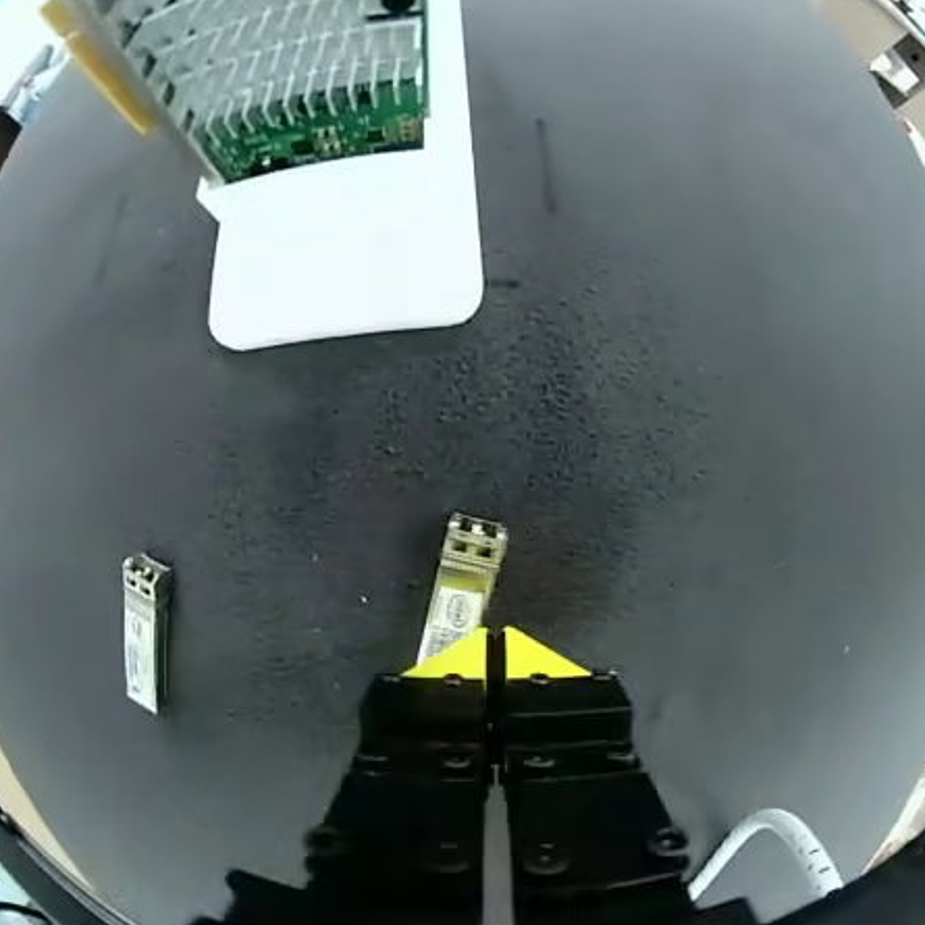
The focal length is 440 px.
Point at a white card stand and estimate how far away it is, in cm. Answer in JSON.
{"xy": [348, 271], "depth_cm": 10.8}
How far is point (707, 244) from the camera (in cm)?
12.3
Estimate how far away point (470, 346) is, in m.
0.115
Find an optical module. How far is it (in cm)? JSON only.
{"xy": [466, 572], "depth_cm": 10.8}
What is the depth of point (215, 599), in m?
0.108
